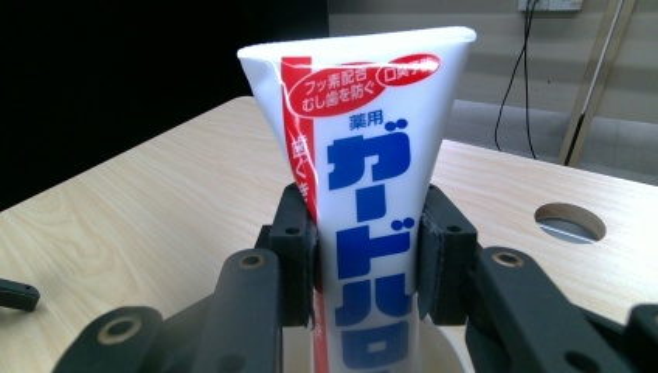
Prompt: Measure point 540,238 to point 525,55, straight line. (in inches)
Response: Around 45.1 inches

Prompt: Measure how far point 412,283 and point 193,263 are from each other. (in inches)
Response: Around 10.5 inches

Prompt: Point 525,55 — depth in inches?
Response: Around 45.9 inches

